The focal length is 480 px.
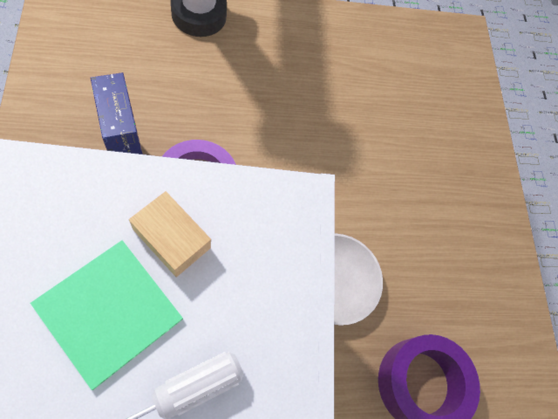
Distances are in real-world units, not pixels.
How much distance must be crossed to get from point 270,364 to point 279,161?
435mm

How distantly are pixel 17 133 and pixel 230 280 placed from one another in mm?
499

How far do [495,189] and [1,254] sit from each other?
2.255 ft

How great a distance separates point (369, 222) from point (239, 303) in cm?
40.9

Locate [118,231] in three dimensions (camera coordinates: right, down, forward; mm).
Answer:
(-113, 16, 337)

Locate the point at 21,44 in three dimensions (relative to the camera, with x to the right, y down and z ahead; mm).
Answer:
(-389, -249, 727)

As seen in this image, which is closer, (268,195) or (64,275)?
(64,275)

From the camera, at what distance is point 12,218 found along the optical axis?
1.082 ft

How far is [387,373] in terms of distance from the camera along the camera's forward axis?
0.596m

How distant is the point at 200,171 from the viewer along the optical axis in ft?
1.192

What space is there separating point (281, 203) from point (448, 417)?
0.385 meters

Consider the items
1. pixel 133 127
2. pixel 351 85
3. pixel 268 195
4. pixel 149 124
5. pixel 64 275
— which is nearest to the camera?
pixel 64 275

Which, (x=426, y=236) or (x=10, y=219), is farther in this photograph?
(x=426, y=236)

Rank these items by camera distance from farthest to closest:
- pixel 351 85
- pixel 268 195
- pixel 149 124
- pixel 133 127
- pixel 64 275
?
1. pixel 351 85
2. pixel 149 124
3. pixel 133 127
4. pixel 268 195
5. pixel 64 275

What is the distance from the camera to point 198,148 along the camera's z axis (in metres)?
0.680

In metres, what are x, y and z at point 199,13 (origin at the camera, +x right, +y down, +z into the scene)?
(-0.125, -0.306, 0.754)

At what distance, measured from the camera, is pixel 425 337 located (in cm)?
60.6

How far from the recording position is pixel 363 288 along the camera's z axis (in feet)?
2.162

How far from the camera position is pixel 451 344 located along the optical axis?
0.607 meters

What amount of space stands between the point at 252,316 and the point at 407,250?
0.422m

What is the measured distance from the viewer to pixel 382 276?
2.126ft

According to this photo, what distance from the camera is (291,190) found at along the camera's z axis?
0.369 m

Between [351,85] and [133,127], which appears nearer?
[133,127]
